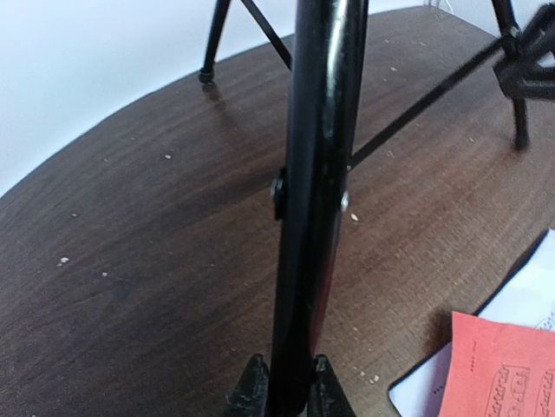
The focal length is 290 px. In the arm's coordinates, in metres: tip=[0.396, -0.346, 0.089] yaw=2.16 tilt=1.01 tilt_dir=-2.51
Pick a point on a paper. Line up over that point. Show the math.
Paper: at (501, 371)
Spot straight below the gripper: (288, 369)
Gap right in the image ~ 0.137 m
Gap up in the image ~ -0.015 m
Image right, in the arm's axes = (cos(yaw), sin(yaw)) = (cos(2.16), sin(2.16)) = (-0.556, 0.831)
Image up, in the arm's axes = (-sin(yaw), cos(yaw)) = (-0.831, -0.556)
Move = gap right * image right + gap up * image up = 0.137 * (-0.556, 0.831) + (-0.015) * (-0.831, -0.556) = (-0.064, 0.122) m
Goal = tip + move = (0.396, -0.346) + (-0.064, 0.122) = (0.332, -0.224) m
Length of the move = sqrt((-0.064)**2 + 0.122**2) = 0.138 m
Already lined up (within 0.02 m)? 0.138 >= 0.02, so no
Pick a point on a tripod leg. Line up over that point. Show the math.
Tripod leg: at (209, 77)
Spot straight below the gripper: (288, 369)
Gap right in the image ~ -0.099 m
Gap up in the image ~ 0.305 m
Image right, in the arm's axes = (cos(yaw), sin(yaw)) = (cos(2.16), sin(2.16)) = (-0.556, 0.831)
Image up, in the arm's axes = (-sin(yaw), cos(yaw)) = (-0.831, -0.556)
Move = gap right * image right + gap up * image up = -0.099 * (-0.556, 0.831) + 0.305 * (-0.831, -0.556) = (-0.198, -0.252) m
Goal = tip + move = (0.396, -0.346) + (-0.198, -0.252) = (0.198, -0.598) m
Length of the move = sqrt((-0.198)**2 + (-0.252)**2) = 0.320 m
Already lined up (within 0.02 m)? 0.320 >= 0.02, so no
